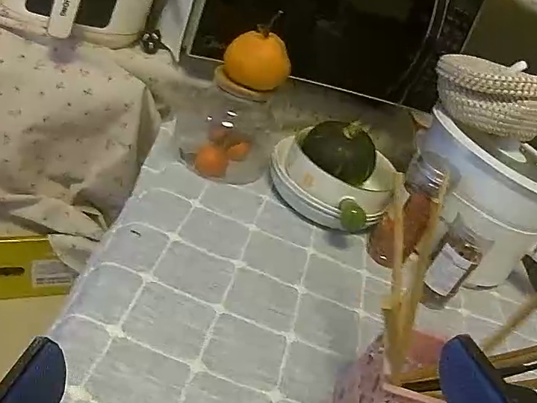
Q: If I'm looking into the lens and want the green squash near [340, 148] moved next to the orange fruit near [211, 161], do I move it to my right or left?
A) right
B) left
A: A)
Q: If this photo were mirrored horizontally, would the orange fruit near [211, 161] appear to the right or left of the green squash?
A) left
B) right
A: B)
